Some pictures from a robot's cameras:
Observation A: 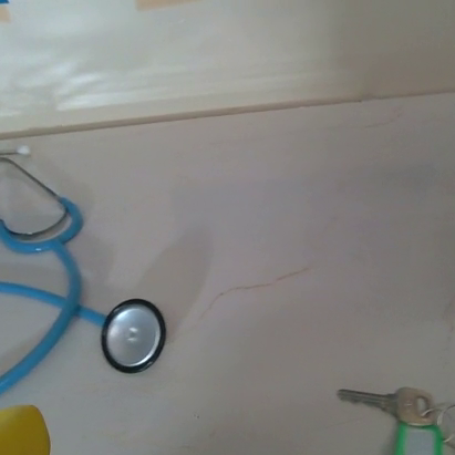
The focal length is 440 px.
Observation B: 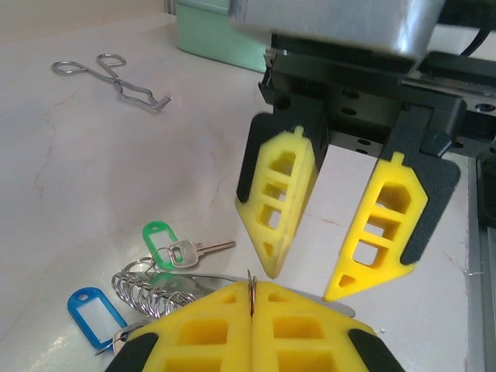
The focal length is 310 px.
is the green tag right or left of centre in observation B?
left
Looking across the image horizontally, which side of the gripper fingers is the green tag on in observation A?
right
